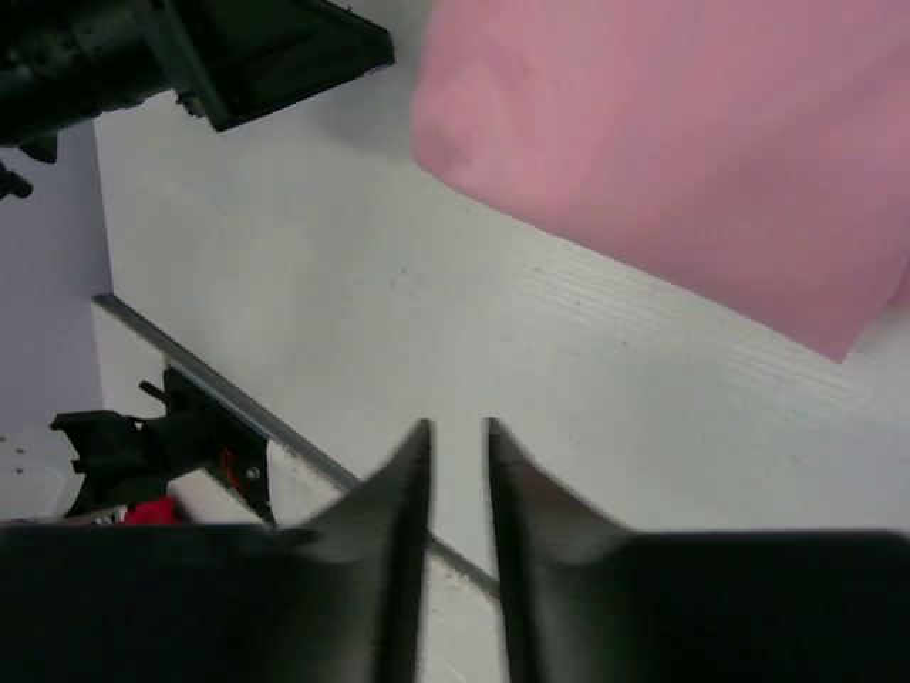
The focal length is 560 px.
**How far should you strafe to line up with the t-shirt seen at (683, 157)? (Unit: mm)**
Estimate: 84 mm right.

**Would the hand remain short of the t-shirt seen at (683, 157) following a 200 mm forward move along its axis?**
nope

